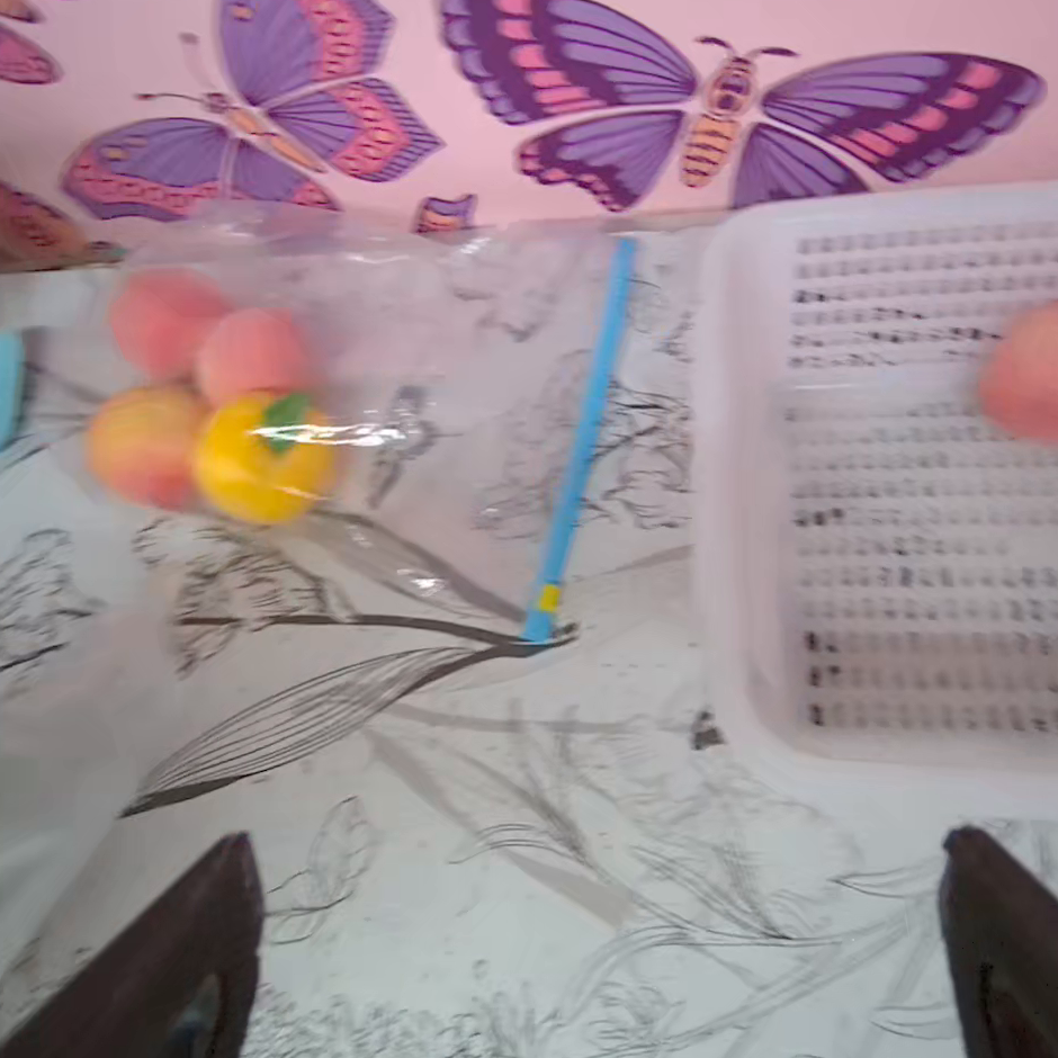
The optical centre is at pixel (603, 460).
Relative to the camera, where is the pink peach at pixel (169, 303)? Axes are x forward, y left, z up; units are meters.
(0.458, 0.258, 0.081)
